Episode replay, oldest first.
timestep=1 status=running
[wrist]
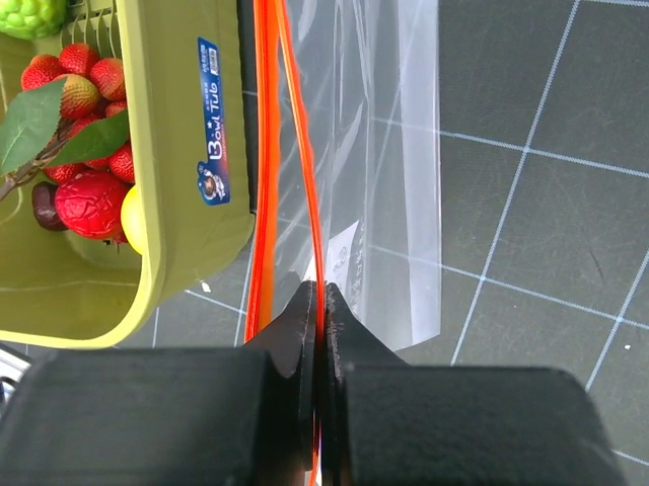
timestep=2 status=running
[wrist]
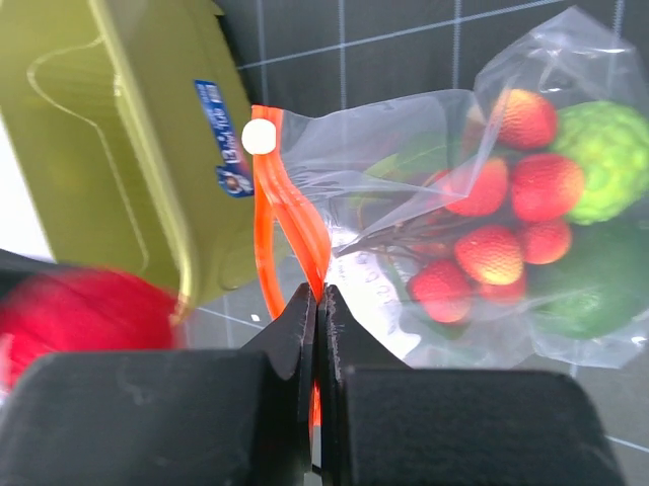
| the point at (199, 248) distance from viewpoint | 0.31m |
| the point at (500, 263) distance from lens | 0.28m |
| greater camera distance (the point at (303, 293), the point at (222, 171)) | the point at (222, 171) |
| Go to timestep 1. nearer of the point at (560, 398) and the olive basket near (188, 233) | the point at (560, 398) |
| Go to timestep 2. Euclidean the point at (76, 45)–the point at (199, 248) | 0.36m |
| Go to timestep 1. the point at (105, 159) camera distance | 0.36m |
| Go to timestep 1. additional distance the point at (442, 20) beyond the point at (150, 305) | 0.07m |
